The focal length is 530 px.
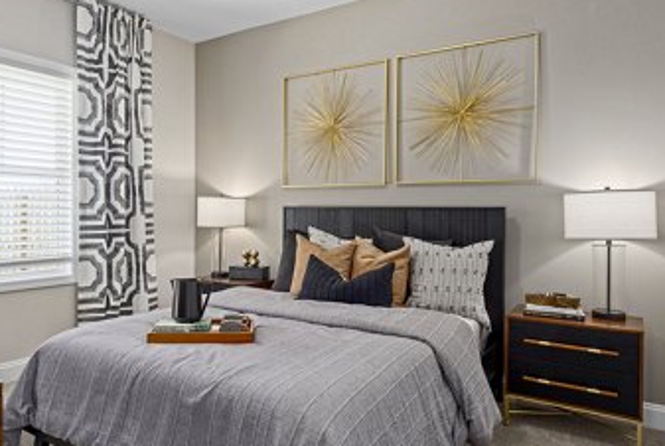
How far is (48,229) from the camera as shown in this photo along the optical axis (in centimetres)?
362

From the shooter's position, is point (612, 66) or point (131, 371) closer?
point (131, 371)

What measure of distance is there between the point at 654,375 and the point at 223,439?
250cm

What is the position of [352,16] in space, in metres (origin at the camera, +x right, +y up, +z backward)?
(0.13, 1.52, -3.98)

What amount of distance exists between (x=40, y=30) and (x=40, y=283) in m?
1.74

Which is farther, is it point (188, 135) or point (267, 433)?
point (188, 135)

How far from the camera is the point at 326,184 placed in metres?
4.10

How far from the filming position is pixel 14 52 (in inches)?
131

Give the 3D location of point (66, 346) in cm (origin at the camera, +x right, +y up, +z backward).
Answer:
(-110, -51, -210)

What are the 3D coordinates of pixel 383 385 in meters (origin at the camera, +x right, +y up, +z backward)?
(0.17, -0.56, -1.85)

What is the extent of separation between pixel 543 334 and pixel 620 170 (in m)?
1.03

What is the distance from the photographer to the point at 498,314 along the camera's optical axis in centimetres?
332

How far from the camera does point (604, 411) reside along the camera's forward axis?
2744mm

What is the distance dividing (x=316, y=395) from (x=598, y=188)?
7.50 ft

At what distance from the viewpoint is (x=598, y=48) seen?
10.4 feet

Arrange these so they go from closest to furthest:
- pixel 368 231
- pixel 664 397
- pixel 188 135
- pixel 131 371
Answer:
pixel 131 371
pixel 664 397
pixel 368 231
pixel 188 135

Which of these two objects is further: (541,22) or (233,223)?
(233,223)

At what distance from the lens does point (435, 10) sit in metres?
3.66

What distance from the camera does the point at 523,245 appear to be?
3.37 meters

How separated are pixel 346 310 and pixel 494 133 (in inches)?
61.7

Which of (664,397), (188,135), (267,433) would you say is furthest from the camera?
(188,135)

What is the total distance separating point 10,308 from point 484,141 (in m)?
3.27

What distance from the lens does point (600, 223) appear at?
2.79 meters
